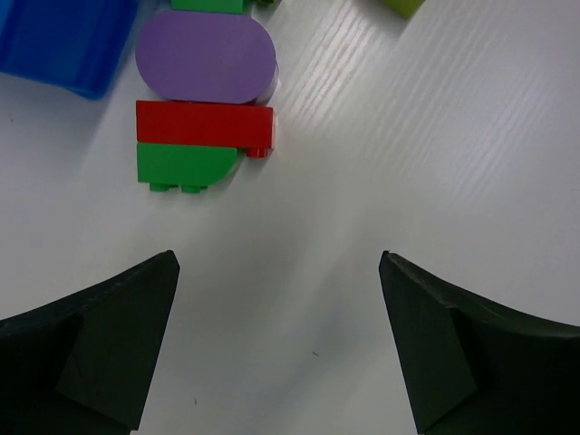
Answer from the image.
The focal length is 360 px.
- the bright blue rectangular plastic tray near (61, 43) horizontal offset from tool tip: Left: 9.1 centimetres.
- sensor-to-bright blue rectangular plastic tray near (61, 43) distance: 14.9 centimetres.
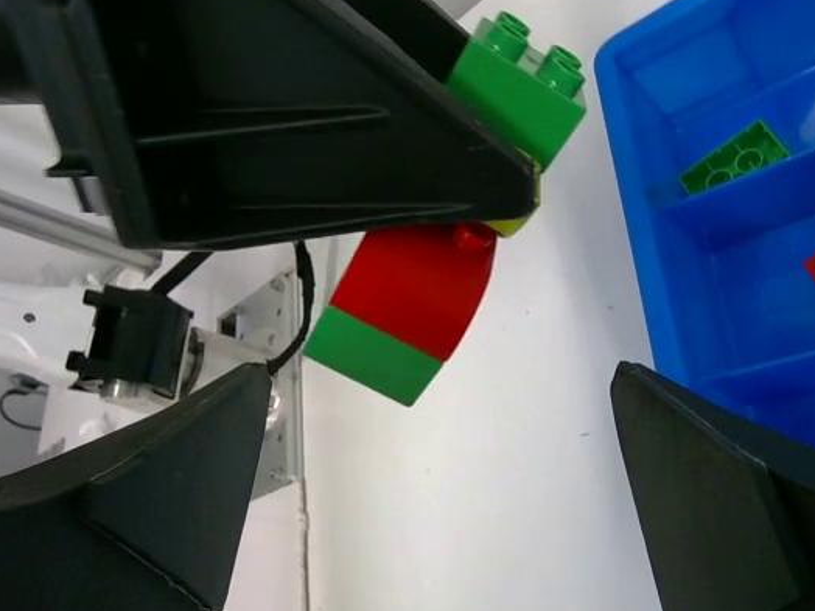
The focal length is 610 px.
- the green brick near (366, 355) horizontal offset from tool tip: Left: 1.8 centimetres.
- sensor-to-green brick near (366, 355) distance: 14.7 centimetres.
